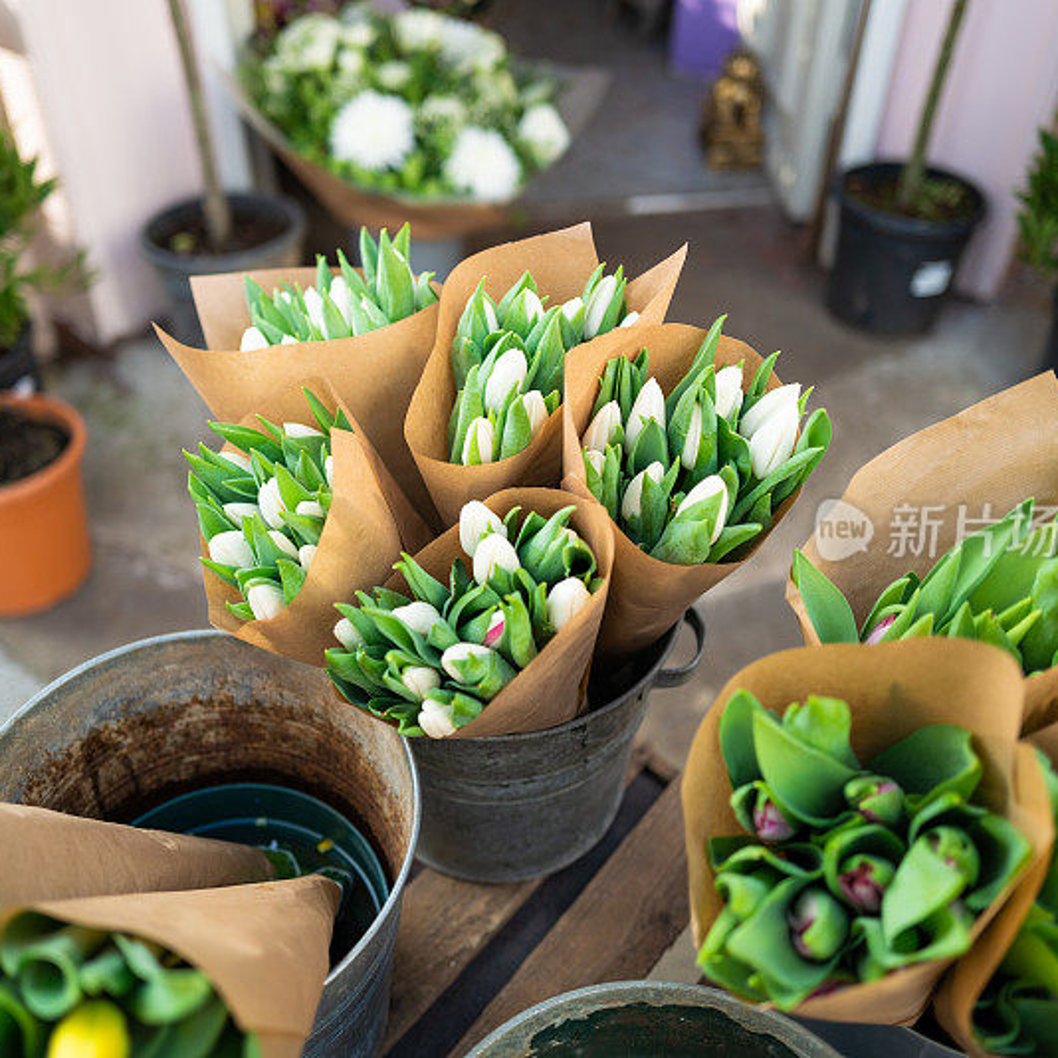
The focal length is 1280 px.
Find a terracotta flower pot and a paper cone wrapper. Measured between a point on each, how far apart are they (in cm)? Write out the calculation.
Terracotta flower pot: at (6, 520), depth ≈ 158.3 cm
Paper cone wrapper: at (876, 726), depth ≈ 56.1 cm
Gap across the image ≈ 74.8 cm
Depth gap = 158.3 - 56.1 = 102.2 cm
Straight-line distance = sqrt(gap across the image^2 + depth gap^2) = sqrt(74.8^2 + 102.2^2) = 126.6 cm
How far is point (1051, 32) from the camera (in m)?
2.051
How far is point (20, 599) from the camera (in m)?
1.725
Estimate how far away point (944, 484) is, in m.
0.659
